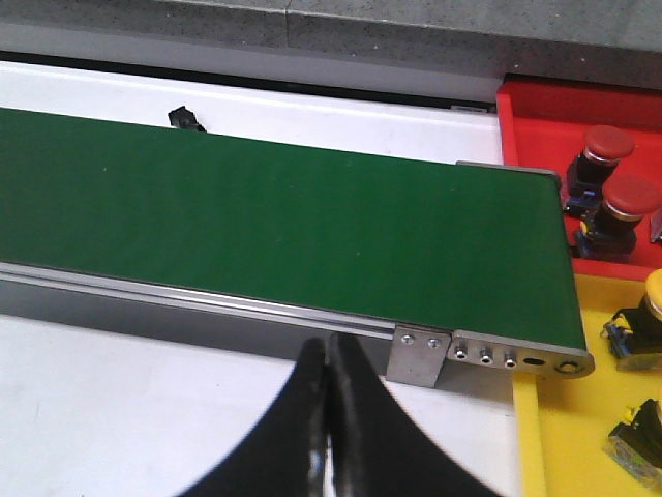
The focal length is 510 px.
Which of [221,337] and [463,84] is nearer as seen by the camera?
[221,337]

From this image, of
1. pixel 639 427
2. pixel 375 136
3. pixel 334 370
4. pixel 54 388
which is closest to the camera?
pixel 334 370

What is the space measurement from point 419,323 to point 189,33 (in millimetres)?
401

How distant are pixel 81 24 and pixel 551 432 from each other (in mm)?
577

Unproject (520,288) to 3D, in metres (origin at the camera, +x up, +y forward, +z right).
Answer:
(-0.032, 0.319, 0.120)

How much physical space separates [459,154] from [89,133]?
0.337 meters

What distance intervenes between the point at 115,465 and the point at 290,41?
406mm

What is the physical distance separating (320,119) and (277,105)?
5.3 centimetres

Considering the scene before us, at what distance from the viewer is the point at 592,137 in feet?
1.336

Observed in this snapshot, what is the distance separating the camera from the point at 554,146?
0.517 meters

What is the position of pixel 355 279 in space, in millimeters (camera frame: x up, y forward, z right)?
(-27, 322, 17)

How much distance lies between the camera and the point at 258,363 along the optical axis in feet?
1.179

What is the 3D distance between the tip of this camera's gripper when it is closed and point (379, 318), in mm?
192

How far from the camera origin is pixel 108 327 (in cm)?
36.9

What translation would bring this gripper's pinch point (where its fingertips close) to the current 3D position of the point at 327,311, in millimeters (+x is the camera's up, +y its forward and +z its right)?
(-13, 192, -3)

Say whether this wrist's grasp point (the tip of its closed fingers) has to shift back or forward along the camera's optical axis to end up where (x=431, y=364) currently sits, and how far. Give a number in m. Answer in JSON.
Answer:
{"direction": "forward", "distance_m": 0.209}

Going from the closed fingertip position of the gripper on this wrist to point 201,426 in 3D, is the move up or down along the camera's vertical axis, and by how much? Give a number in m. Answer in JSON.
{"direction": "down", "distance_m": 0.090}

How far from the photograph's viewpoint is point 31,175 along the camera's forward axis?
0.380 meters

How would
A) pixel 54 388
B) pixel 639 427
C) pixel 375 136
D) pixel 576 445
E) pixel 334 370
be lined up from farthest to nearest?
pixel 375 136 → pixel 54 388 → pixel 576 445 → pixel 639 427 → pixel 334 370

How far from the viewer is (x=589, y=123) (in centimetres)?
53.9

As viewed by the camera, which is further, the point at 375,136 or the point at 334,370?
the point at 375,136

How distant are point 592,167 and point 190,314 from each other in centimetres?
33.0

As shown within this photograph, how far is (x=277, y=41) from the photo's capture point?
0.524m

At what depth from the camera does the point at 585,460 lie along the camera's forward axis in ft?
1.036

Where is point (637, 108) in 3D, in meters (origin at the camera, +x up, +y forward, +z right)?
(0.129, 0.515, 0.311)

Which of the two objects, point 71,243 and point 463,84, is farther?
point 463,84

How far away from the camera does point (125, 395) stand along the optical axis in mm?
343
